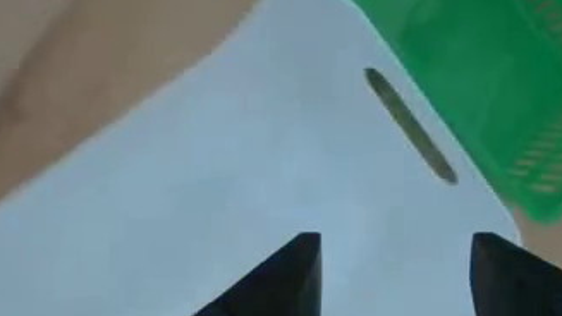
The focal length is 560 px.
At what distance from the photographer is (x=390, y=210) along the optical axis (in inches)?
10.99

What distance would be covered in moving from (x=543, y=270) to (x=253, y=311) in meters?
0.045

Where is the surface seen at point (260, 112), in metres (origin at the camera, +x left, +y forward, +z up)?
(0.009, 0.271, 0.022)

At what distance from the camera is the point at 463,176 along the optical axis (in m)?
0.285

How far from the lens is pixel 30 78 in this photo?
0.840 feet

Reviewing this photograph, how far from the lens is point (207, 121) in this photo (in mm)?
267

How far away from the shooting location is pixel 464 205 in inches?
11.23

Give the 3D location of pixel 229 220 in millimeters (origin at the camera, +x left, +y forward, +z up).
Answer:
(23, 267, -29)

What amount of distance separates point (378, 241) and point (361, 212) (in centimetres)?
1.8

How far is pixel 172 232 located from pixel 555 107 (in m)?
0.214

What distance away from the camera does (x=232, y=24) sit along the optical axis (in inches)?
10.64

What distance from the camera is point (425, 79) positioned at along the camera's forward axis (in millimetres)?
284

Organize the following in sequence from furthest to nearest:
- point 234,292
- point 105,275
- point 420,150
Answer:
point 420,150 → point 105,275 → point 234,292

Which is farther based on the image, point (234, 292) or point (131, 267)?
point (131, 267)

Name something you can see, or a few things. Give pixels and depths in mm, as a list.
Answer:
- green basket (507, 26): 293 mm

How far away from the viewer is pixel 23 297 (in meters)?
0.252

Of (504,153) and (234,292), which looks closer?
(234,292)

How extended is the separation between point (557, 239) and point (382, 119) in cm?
12.3
